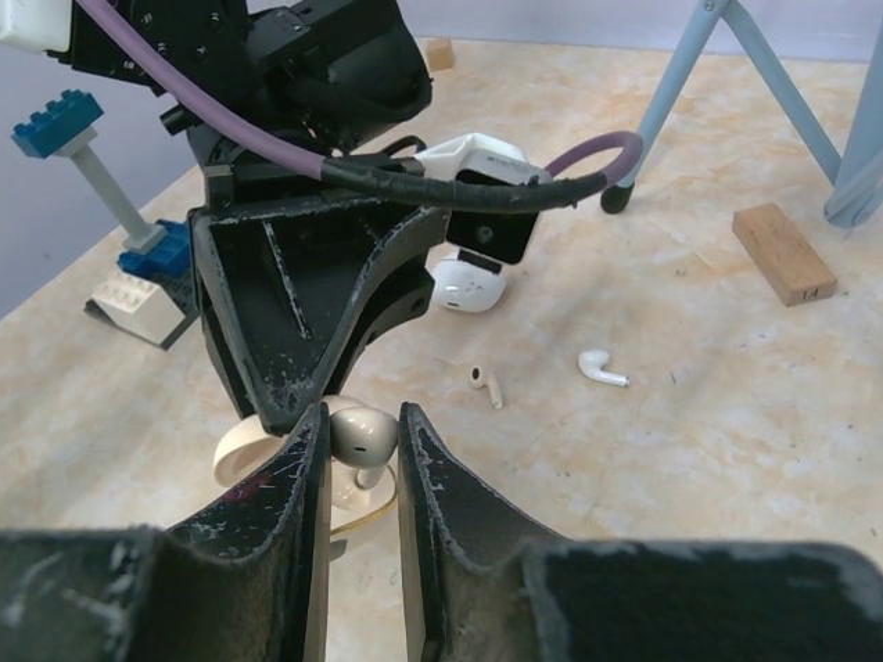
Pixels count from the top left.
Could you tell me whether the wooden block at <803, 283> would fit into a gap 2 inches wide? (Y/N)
Y.

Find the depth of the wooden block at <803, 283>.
~13.3 inches.

